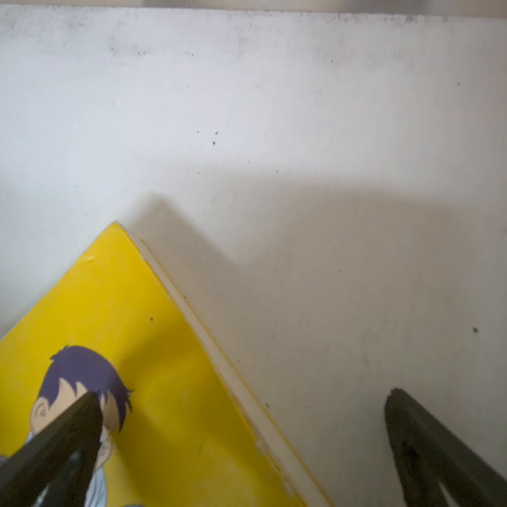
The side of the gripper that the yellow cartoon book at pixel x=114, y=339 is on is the left.
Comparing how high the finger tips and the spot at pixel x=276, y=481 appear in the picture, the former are higher.
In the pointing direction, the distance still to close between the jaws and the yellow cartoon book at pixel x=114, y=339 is 0.018 m.
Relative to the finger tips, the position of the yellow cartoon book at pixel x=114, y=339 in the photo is higher.
